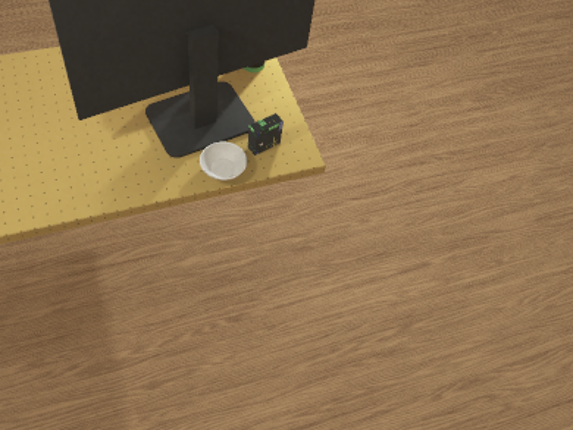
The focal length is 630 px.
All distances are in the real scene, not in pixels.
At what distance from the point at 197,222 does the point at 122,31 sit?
1075 millimetres

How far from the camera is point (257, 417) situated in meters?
1.825

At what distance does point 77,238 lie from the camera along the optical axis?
206.4 cm

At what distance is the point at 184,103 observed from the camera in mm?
1464

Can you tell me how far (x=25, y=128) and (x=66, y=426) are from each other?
85.4 cm

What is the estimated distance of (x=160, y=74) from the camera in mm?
1267

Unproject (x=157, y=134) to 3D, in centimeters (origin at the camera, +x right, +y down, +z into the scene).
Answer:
(-29.0, -18.2, 140.9)

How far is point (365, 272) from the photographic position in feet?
6.917

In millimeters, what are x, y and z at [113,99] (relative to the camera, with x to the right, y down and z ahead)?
(-349, -235, 1257)

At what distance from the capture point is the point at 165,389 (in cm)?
183.9

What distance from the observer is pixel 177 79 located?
1.305m

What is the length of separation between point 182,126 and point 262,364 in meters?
0.821

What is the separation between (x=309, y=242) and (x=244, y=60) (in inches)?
35.77

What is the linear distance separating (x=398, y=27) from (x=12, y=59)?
1.800 m

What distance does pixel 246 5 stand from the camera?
4.044ft

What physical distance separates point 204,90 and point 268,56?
6.69 inches

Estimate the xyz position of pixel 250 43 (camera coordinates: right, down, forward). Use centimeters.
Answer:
(-7.7, -36.8, 132.9)

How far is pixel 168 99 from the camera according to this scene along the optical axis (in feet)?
4.812
